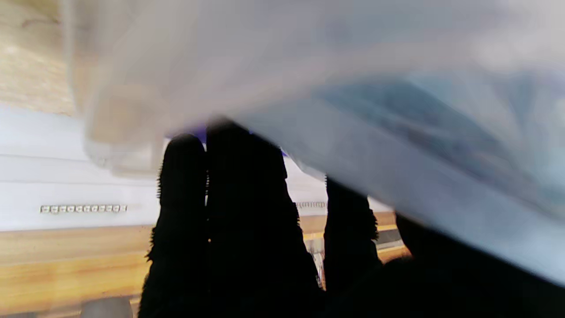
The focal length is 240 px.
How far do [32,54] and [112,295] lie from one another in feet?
0.878

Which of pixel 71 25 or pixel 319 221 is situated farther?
pixel 319 221

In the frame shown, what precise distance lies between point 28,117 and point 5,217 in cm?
10.4

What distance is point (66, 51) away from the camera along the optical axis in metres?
0.136

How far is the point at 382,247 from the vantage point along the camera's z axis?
592mm

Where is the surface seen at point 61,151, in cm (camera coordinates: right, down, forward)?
(-24.7, -0.8, 26.6)

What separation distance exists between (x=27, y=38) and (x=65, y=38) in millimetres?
21

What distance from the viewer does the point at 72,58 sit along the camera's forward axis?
0.474ft

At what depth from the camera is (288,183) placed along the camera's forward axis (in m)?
0.461

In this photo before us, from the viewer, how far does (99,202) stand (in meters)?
0.286

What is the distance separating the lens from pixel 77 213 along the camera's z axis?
0.899 feet

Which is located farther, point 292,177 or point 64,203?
point 292,177

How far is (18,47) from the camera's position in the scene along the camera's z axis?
13.3 centimetres

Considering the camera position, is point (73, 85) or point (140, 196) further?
point (140, 196)

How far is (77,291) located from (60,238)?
0.202ft

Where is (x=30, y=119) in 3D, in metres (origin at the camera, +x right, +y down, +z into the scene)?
(-0.265, -0.041, 0.249)

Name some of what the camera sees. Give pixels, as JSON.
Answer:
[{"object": "blue tint", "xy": [419, 115]}]

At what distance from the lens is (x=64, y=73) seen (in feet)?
0.537
